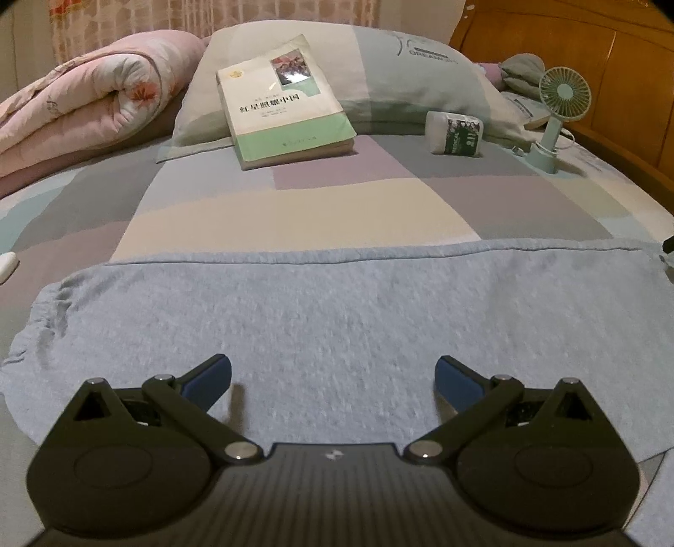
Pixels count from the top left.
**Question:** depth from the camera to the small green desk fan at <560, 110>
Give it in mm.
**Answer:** 374

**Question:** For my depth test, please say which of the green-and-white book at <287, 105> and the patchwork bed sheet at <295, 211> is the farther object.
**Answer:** green-and-white book

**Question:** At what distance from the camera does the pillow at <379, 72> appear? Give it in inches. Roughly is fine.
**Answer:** 18

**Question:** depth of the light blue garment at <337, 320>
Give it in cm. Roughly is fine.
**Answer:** 20

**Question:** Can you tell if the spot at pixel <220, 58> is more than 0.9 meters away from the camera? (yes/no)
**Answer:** no

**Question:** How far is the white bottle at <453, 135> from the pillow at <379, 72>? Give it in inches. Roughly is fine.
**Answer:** 7

